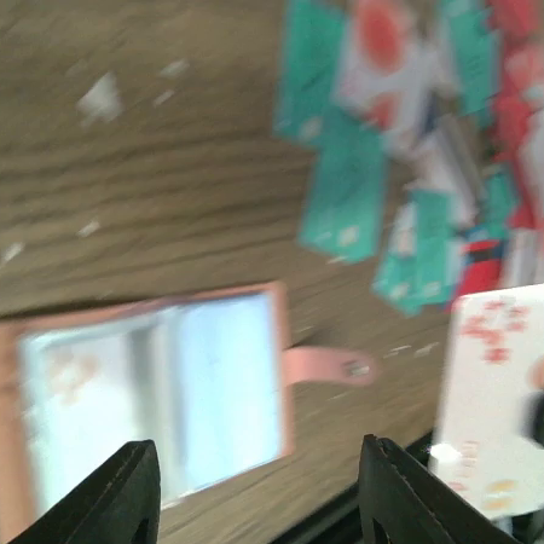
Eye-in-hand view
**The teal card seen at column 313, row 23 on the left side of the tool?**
No

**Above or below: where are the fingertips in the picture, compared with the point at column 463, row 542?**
Above

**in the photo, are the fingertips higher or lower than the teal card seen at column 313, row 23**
Lower

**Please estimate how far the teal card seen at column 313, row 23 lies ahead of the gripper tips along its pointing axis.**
25.3 cm

